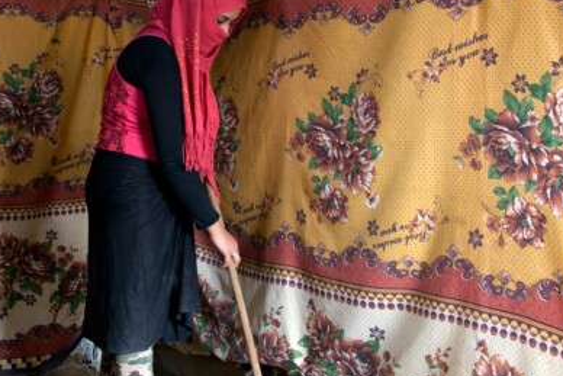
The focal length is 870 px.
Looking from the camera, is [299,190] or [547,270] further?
[299,190]

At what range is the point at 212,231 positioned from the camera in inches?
100

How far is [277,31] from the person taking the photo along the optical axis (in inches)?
110

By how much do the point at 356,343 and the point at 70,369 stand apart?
1748mm

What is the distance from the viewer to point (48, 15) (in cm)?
344

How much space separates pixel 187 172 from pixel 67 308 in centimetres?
133

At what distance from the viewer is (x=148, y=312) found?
2.65 metres

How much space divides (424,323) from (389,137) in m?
0.50

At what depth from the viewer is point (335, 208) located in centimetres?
260

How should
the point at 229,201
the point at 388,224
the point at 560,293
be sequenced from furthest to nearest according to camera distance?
the point at 229,201 → the point at 388,224 → the point at 560,293

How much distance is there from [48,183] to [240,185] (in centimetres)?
96

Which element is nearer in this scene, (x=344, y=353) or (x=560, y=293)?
(x=560, y=293)

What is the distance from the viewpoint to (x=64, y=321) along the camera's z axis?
3574 mm

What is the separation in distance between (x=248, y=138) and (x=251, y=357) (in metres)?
0.75

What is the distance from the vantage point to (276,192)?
282 cm

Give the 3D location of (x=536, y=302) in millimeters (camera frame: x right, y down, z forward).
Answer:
(582, 261, 2100)

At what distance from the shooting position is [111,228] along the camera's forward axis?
8.62ft

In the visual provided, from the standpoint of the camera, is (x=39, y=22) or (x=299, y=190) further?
(x=39, y=22)

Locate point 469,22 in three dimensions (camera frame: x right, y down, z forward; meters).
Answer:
(0.46, -0.41, 2.20)

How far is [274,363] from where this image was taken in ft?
9.31

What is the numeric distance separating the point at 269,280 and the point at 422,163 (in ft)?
2.49

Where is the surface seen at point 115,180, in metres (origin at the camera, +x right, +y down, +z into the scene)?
(-0.51, -0.02, 2.62)

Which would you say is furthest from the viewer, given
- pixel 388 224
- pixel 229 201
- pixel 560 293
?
pixel 229 201
